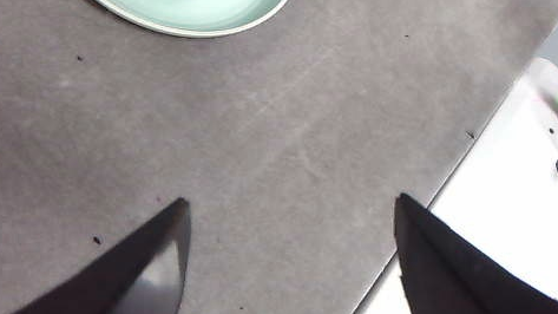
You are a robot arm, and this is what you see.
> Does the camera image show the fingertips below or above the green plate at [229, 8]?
below
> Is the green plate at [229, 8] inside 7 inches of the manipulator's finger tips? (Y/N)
N
